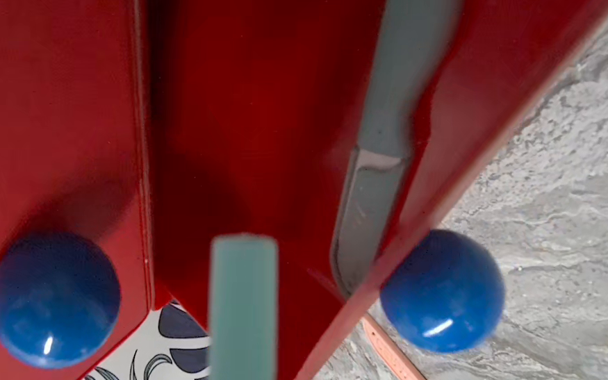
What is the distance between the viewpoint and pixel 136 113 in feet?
0.356

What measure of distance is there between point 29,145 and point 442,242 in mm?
101

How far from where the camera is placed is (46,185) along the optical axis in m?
0.100

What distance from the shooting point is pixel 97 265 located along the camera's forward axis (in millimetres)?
106

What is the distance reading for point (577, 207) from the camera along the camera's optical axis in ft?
0.732

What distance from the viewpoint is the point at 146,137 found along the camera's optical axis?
0.116m

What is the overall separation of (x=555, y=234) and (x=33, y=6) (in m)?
0.232

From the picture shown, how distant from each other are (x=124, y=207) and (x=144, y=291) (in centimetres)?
4.4

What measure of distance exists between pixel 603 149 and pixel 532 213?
4.2 cm

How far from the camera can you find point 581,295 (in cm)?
24.2

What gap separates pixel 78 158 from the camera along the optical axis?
0.103 metres

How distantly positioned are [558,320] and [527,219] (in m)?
0.057

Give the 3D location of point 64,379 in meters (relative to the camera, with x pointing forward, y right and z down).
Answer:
(0.154, -0.087, 0.064)

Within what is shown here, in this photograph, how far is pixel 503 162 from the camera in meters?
0.234

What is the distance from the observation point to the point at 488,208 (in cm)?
25.1

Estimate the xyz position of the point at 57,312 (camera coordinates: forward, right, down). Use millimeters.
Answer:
(96, -56, 26)

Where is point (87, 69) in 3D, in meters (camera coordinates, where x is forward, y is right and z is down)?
(0.091, -0.045, -0.023)
